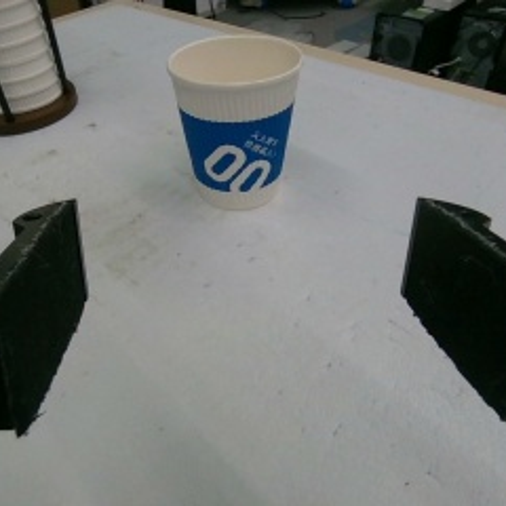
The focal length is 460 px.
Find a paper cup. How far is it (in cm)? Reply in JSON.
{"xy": [239, 114], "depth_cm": 25.4}
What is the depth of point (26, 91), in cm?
40.5
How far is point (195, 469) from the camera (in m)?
0.19
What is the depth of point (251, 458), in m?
0.19
